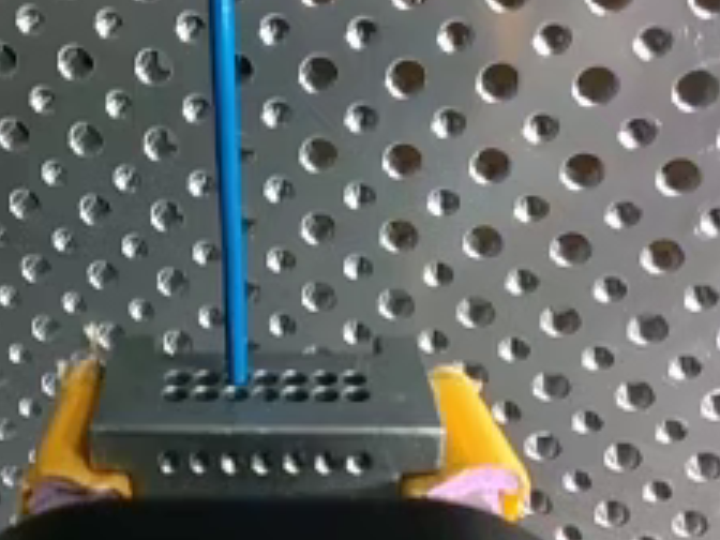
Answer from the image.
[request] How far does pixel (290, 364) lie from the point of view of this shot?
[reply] Roughly 123 millimetres from the viewpoint.
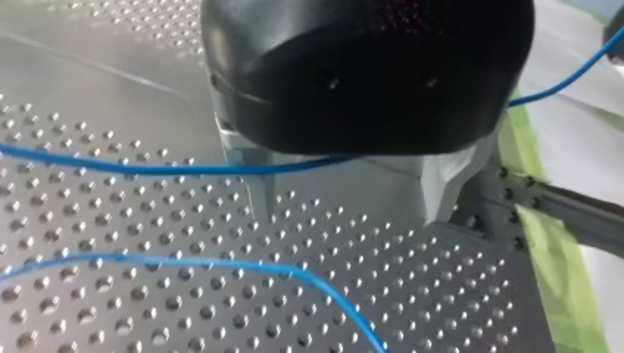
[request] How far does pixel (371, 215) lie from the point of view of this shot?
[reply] Roughly 355 millimetres from the viewpoint.
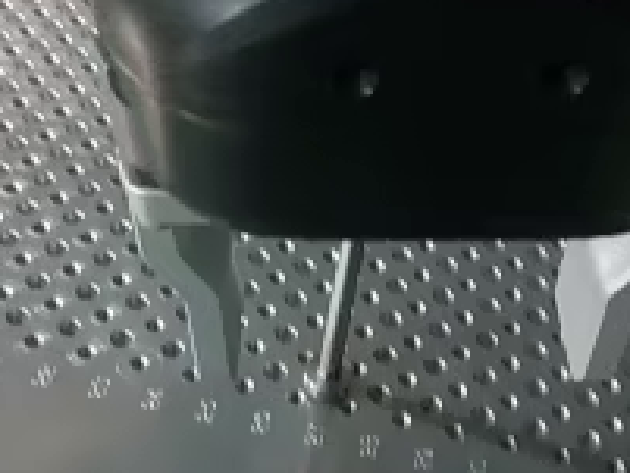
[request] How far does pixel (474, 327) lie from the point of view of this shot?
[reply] Roughly 387 millimetres from the viewpoint.
